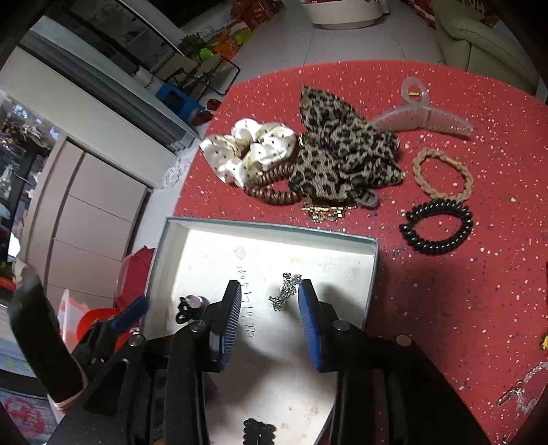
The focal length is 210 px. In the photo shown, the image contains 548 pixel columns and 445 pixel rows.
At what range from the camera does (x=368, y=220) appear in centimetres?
15.1

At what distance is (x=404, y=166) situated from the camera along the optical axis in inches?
5.80

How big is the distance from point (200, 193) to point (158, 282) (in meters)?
0.121

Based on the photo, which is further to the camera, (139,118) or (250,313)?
(139,118)

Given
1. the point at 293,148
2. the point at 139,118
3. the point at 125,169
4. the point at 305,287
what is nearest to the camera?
the point at 305,287

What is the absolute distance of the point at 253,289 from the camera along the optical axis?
0.571 feet

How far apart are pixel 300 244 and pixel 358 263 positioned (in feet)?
0.155

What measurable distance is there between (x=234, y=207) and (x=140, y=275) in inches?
25.55

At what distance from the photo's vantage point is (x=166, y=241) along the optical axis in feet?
0.718

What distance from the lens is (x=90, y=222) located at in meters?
0.994

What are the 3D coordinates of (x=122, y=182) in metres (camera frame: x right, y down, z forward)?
(-1.000, -0.346, 1.158)

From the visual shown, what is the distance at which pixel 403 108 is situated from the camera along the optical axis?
0.438 ft

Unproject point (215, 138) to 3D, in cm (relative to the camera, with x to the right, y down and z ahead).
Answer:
(-5.3, -9.7, 19.5)

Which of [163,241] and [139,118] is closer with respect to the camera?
[163,241]

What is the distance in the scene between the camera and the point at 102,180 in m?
1.020

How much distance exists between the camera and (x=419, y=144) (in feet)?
0.473

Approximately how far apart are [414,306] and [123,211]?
157.1 centimetres
